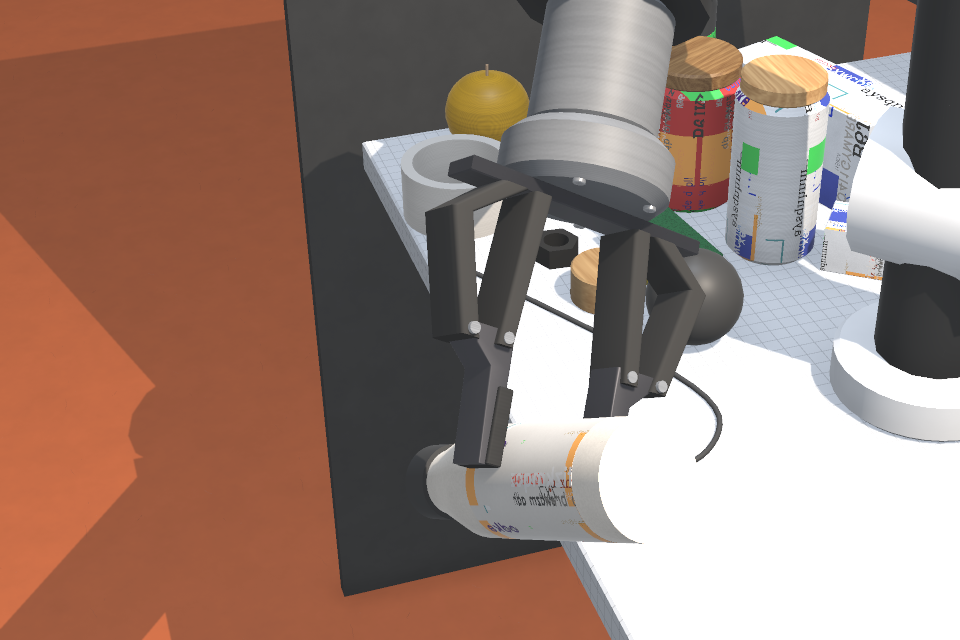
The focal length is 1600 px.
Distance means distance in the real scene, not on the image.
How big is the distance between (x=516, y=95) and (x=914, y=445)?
1.636ft

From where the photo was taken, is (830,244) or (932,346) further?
(830,244)

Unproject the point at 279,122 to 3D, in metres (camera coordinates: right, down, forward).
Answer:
(-0.413, -0.407, 3.289)

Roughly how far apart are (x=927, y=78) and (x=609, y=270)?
1.398ft

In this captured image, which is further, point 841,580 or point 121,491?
point 121,491

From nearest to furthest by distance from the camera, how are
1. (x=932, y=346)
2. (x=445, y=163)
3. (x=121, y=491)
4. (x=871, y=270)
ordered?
(x=932, y=346) < (x=871, y=270) < (x=445, y=163) < (x=121, y=491)

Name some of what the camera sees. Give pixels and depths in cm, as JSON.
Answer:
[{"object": "jar", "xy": [700, 121], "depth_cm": 128.1}, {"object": "nut", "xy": [557, 248], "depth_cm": 126.2}]

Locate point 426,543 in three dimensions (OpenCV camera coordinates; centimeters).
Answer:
(-7.1, 29.8, 213.1)

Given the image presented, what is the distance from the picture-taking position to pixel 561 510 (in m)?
0.545

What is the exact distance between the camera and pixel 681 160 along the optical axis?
1303 millimetres

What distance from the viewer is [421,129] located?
179.0 centimetres

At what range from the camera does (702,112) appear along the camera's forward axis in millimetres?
1277

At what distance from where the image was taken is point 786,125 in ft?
3.900

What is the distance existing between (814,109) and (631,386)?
0.638m

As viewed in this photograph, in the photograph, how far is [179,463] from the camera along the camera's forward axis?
93.71 inches

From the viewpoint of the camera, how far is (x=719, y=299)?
1134mm

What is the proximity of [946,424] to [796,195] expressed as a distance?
24.0 centimetres

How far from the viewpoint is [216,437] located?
7.971 feet
